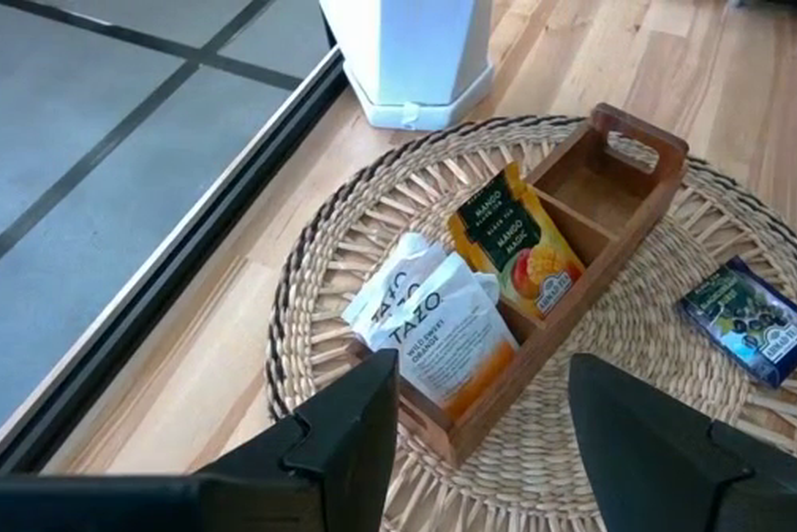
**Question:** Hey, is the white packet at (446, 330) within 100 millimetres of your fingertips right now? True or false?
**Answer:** False.

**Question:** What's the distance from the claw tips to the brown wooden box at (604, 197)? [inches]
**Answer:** 12.1 inches.

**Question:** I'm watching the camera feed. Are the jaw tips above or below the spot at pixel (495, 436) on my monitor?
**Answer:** Above.

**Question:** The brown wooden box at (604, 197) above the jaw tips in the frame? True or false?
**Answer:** True.

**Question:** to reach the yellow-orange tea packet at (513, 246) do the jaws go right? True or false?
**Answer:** True.

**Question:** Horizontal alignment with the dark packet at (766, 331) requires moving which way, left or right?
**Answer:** Right.

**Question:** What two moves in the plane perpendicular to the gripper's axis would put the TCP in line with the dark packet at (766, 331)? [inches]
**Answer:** Right: 7.4 inches / down: 3.1 inches.

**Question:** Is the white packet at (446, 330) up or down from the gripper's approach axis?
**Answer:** Down.

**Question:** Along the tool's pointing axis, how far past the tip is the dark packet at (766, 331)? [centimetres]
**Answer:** 19.4 centimetres.

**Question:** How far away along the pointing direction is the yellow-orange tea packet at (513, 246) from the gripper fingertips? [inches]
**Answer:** 8.0 inches.

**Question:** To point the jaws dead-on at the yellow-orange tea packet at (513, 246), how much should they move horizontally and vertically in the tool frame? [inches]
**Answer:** Right: 1.1 inches / down: 1.0 inches.

